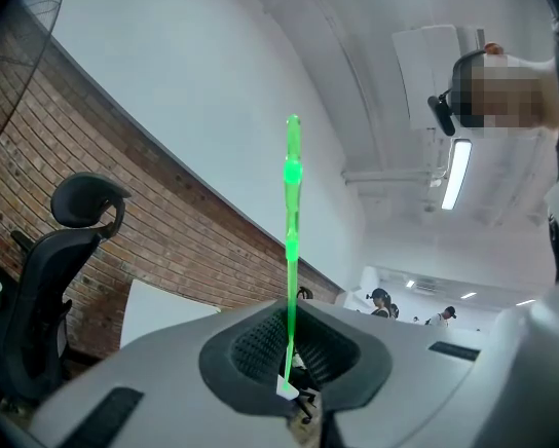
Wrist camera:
Input: In terms of distance to the camera, which is greater: pixel (396, 159) or pixel (209, 274)?
Output: Pixel (396, 159).
Input: Pixel (401, 131) is how far from the camera?
Output: Approximately 1.47m.
Input: Of the two, pixel (211, 111) and pixel (368, 231), which one is farther back?
Output: Pixel (368, 231).
Input: Distance of pixel (425, 191) from the lens?
Output: Approximately 1.80m.
Input: i need the depth for pixel (317, 177)
Output: Approximately 1.61m.
